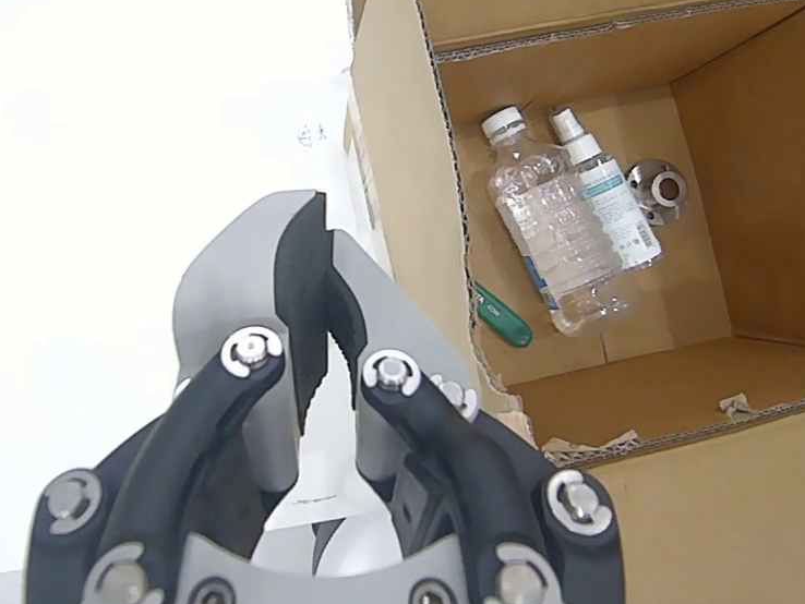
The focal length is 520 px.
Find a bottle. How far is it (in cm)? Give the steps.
Pixel: (562, 242)
Edge pixels: (498, 112), (600, 319)
Size in pixels = √((600 − 498)² + (319 − 112)²) = 231 px
Actual size ≈ 17.5 cm
Distance = focal length × actual size / size in pixels = 520 × 17.5 / 231 = 39.4 cm
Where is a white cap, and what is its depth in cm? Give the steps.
Pixel: (581, 146)
Edge pixels: (561, 110), (588, 158)
Size in pixels = √((588 − 561)² + (158 − 110)²) = 55 px
Actual size ≈ 4.4 cm
Distance = focal length × actual size / size in pixels = 520 × 4.4 / 55 = 41.6 cm
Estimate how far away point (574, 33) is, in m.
0.295
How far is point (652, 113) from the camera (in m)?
0.443
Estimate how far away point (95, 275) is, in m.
0.430
